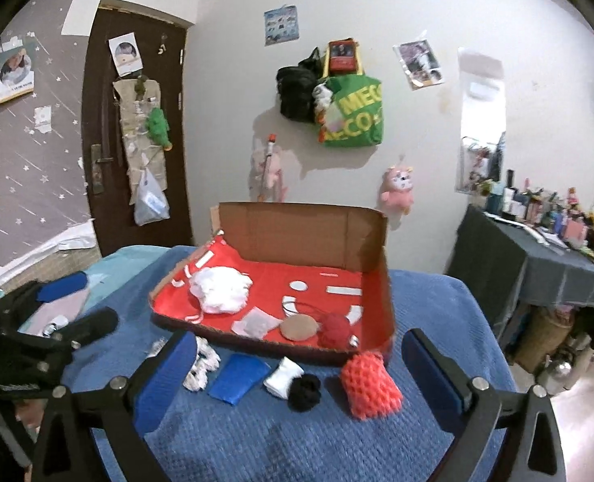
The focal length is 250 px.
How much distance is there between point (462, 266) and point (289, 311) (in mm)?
1179

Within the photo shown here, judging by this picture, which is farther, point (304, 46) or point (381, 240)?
point (304, 46)

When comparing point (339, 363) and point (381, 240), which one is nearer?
point (339, 363)

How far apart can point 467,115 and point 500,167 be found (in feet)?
1.153

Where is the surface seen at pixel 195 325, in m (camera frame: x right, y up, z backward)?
(-0.138, -0.113, -0.304)

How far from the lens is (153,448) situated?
16.1 cm

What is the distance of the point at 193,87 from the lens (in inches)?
53.64

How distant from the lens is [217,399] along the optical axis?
23.8cm

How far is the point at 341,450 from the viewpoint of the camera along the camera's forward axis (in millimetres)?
179

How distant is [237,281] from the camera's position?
385 millimetres

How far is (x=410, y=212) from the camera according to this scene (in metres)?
1.288

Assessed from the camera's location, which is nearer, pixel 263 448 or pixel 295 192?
pixel 263 448

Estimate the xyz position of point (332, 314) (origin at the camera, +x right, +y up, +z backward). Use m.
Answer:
(0.052, -0.106, -0.347)

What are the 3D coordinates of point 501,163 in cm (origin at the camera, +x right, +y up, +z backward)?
(114.7, 47.1, -100.1)

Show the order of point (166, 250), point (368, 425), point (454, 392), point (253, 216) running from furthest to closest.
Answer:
point (166, 250) → point (253, 216) → point (368, 425) → point (454, 392)

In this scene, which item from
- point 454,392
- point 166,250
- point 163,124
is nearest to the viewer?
point 454,392

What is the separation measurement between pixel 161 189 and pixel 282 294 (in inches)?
52.57

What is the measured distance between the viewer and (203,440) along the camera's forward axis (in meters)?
0.185

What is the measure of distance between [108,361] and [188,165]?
5.247 feet

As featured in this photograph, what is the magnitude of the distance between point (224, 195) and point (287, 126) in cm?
62.3

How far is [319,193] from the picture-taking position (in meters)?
1.411

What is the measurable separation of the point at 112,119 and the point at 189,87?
642 millimetres

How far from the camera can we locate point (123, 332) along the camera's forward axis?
0.323m
